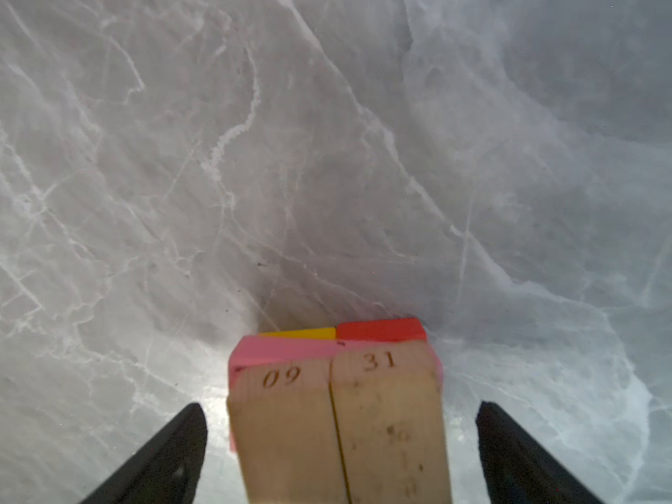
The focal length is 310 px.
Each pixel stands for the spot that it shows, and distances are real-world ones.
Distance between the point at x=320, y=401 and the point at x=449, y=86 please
9.7 centimeters
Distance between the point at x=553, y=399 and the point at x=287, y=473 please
10.5 centimeters
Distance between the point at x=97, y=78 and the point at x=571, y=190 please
16.5 centimeters
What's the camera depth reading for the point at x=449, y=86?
10.0 centimeters
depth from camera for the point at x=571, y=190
10.4 centimeters
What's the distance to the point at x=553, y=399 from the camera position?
11.8 centimeters
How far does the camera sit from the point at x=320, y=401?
7.1 centimeters
